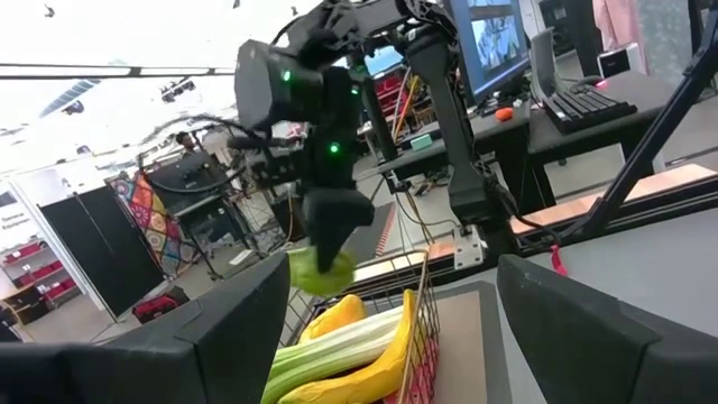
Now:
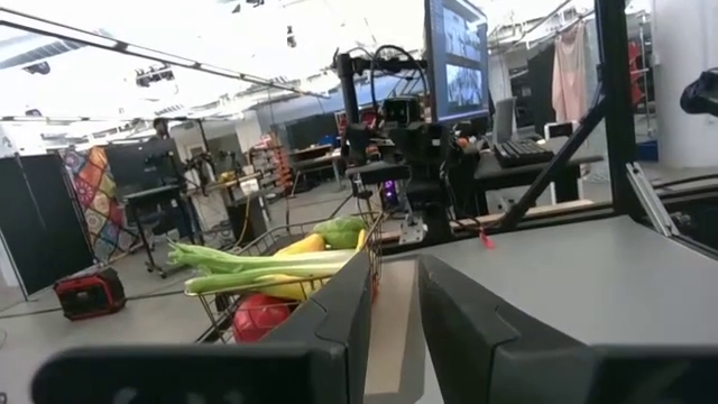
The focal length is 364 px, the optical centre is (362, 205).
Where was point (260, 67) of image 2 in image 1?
hidden
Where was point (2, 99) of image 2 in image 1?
[51, 145]
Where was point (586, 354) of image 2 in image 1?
on the gripper
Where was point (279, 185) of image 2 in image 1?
hidden
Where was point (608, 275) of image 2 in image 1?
out of view
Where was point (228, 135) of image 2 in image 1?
hidden
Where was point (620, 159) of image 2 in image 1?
out of view
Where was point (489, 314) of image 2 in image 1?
on the gripper
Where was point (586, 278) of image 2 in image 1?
out of view
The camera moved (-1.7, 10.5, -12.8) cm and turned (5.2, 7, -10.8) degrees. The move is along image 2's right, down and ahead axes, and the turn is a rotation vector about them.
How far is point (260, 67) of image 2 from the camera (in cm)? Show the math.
In image 1: hidden, so can't triangulate
Depth ~ 463.0 cm
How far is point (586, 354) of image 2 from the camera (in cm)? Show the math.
In image 1: it moves with the camera, so can't triangulate
Depth ~ 3.6 cm
